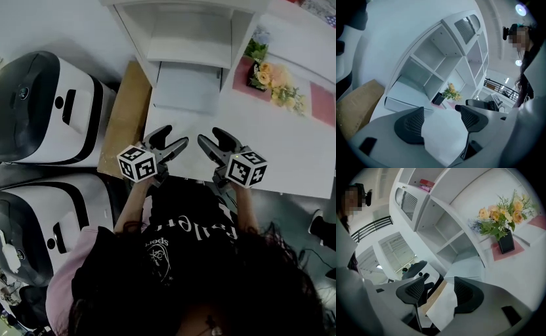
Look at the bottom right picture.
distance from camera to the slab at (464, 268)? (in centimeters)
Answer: Approximately 27.3 centimeters.
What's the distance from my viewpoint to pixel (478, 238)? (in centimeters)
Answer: Approximately 35.5 centimeters.
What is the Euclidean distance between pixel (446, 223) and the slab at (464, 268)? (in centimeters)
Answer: Approximately 43.1 centimeters.
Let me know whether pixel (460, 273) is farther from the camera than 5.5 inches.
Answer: Yep.
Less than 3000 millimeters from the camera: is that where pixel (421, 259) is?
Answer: Yep.
